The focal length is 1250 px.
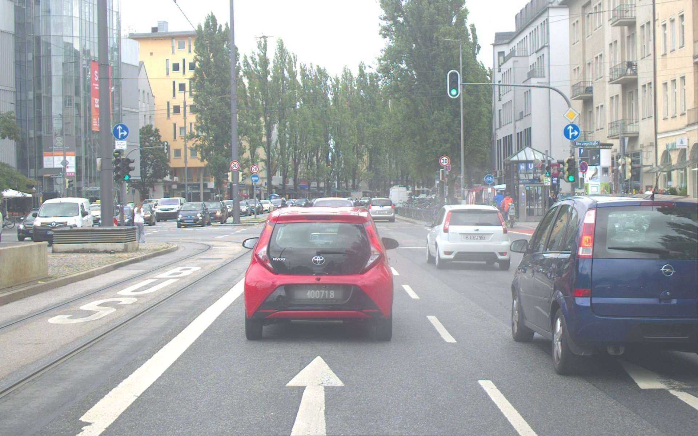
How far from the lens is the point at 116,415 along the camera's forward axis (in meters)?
8.84

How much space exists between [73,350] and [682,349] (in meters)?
6.18

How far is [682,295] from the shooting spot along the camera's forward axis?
33.0 ft

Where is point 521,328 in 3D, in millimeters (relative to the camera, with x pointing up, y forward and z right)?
(-1398, 15176, 2129)

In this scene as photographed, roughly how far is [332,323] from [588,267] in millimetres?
3245

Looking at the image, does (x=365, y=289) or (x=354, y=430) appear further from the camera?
(x=365, y=289)

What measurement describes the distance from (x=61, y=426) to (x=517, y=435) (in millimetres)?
3052

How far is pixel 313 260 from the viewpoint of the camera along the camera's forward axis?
12.8 m

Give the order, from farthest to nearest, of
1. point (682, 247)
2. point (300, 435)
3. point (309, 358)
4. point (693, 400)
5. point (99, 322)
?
point (99, 322), point (309, 358), point (682, 247), point (693, 400), point (300, 435)

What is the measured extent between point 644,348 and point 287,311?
4043 millimetres

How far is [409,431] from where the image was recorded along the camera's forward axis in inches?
329

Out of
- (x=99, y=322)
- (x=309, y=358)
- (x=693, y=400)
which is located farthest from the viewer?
(x=99, y=322)

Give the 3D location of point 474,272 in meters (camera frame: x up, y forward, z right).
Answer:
(-1.26, 26.66, 2.73)

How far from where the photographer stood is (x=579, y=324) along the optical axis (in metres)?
10.6

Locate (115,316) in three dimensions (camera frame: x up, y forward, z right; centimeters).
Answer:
(-134, 1633, -303)

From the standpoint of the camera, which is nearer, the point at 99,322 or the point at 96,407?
the point at 96,407

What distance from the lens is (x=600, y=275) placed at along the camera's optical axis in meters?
10.1

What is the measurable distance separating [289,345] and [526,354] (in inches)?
98.9

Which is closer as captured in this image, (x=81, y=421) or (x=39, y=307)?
(x=81, y=421)

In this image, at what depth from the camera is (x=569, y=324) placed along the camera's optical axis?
10.8m

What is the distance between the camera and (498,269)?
92.9 ft

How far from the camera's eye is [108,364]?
11468mm

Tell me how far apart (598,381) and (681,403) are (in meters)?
0.82
